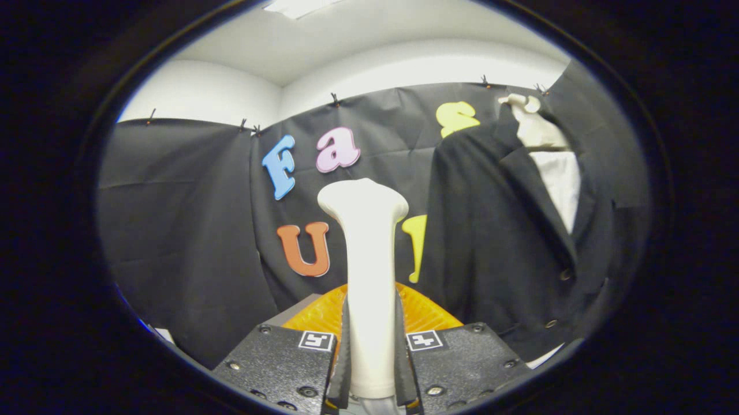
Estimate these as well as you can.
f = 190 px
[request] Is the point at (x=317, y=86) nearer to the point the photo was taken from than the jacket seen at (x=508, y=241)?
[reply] no
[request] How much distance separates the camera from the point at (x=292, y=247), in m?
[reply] about 0.774 metres
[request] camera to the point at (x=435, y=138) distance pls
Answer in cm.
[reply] about 64.8 centimetres
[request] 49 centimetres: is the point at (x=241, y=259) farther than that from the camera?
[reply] yes
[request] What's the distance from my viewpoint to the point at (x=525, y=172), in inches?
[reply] about 6.9 inches
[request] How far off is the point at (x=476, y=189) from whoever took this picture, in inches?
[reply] about 8.7 inches
